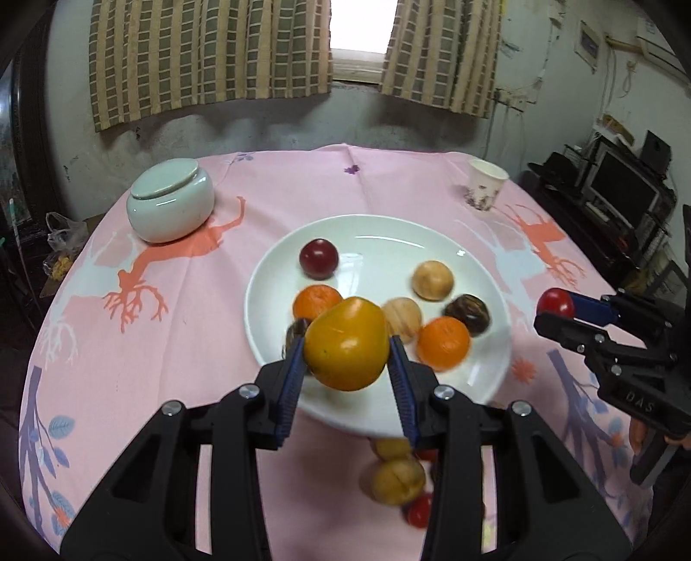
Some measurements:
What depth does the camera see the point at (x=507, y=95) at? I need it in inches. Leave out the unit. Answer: 32.4
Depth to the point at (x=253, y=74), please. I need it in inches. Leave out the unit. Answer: 22.2
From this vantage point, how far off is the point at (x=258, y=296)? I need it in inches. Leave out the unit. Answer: 9.1
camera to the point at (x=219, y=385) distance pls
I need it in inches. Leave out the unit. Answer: 7.5
